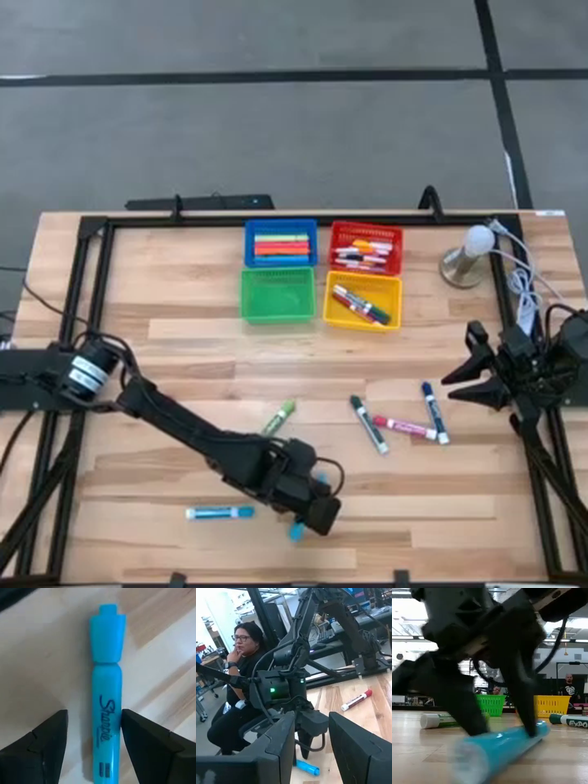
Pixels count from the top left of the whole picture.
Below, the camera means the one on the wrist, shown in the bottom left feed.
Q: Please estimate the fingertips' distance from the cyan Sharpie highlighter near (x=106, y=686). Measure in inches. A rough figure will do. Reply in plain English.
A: The Euclidean distance from the gripper fingertips to the cyan Sharpie highlighter near (x=106, y=686) is 1 inch.
